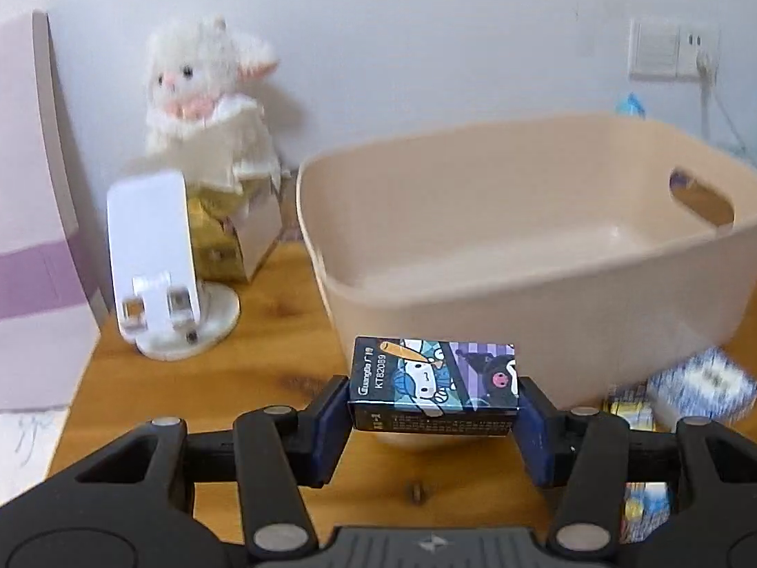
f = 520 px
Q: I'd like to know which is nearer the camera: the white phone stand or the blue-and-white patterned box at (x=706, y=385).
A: blue-and-white patterned box
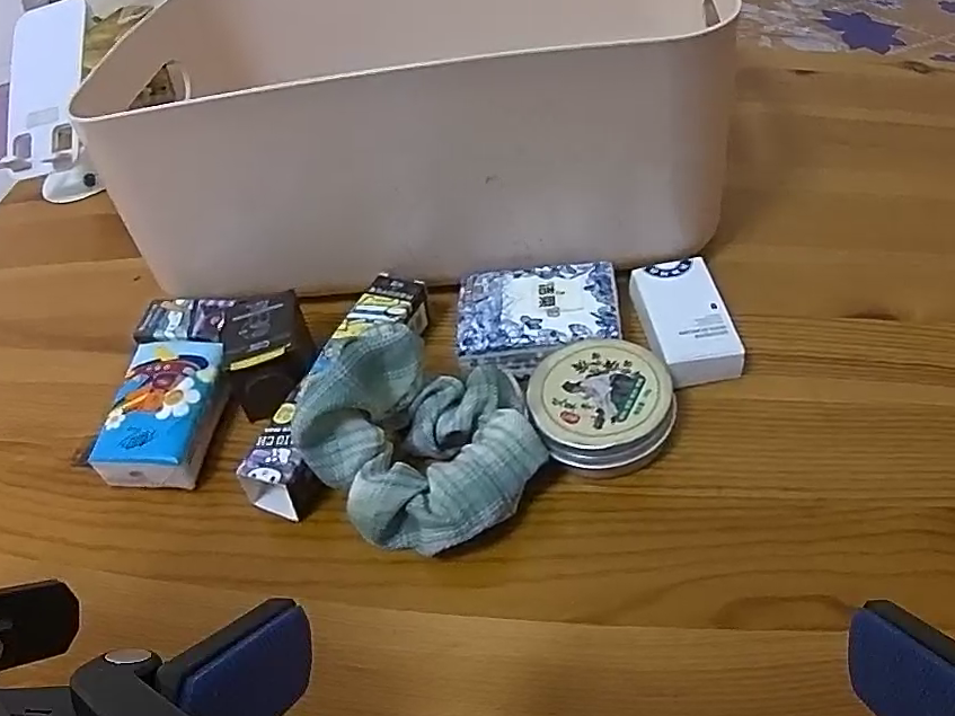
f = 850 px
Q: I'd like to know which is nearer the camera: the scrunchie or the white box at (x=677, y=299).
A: scrunchie
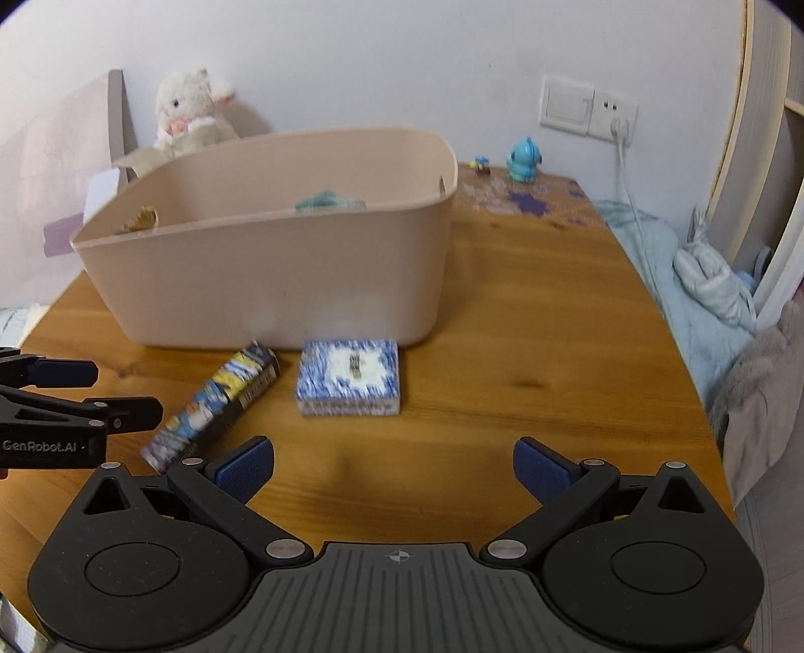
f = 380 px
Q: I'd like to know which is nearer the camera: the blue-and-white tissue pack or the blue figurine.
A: blue-and-white tissue pack
